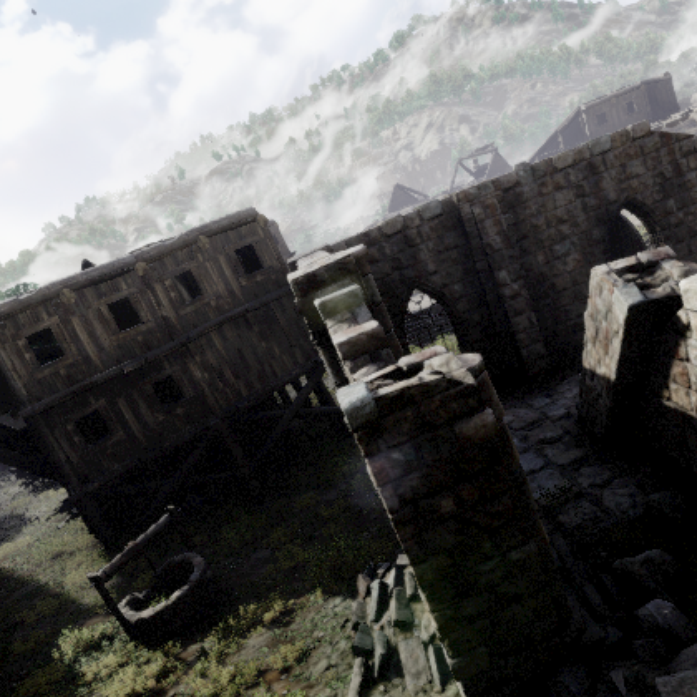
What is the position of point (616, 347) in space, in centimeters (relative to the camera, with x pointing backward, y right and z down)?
(-926, 472, 0)

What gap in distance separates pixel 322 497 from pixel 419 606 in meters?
9.12

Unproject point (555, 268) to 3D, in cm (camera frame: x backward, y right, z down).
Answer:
(-1579, 615, -236)

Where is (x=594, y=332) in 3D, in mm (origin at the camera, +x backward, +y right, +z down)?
(-10029, 4693, -284)

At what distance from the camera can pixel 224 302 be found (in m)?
18.2

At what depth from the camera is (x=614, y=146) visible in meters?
15.3

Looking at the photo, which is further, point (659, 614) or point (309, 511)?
point (309, 511)

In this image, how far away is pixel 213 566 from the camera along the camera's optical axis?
13940mm

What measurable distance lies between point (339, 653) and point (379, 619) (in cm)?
84

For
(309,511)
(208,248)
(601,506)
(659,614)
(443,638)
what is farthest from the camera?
(208,248)

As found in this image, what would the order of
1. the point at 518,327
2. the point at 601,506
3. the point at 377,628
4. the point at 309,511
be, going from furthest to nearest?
the point at 309,511 > the point at 518,327 > the point at 601,506 > the point at 377,628

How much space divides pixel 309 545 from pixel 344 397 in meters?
10.0

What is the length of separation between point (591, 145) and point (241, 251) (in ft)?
40.8

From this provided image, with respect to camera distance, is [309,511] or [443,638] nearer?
[443,638]

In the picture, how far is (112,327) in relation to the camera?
53.9ft

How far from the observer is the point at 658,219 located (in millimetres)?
15931

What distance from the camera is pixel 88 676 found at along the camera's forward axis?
9886 millimetres

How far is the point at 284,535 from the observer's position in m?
14.8

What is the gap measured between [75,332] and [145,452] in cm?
417

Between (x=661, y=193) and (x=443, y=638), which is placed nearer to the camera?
(x=443, y=638)

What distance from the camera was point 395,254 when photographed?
15129mm

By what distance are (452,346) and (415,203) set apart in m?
45.7

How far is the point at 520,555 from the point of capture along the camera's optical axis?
554 centimetres
